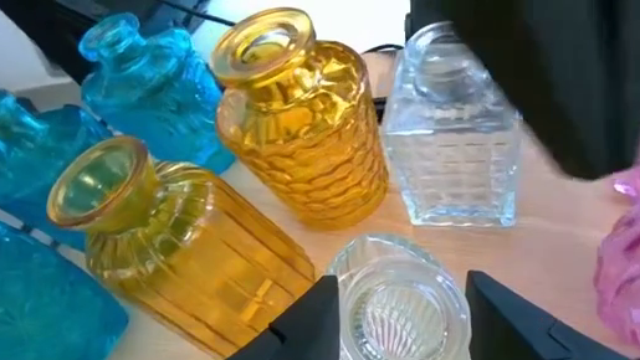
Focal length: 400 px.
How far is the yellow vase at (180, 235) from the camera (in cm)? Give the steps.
True span ≈ 5.4 cm
Edges: (128, 298), (225, 184)
Span in pixels = √((225 - 128)² + (298 - 184)²) = 150 px
Distance = focal length · true span / span in pixels = 400 · 5.4 / 150 = 14.4 cm
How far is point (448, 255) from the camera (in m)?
0.199
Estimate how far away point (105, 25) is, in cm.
21.4
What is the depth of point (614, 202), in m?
0.188
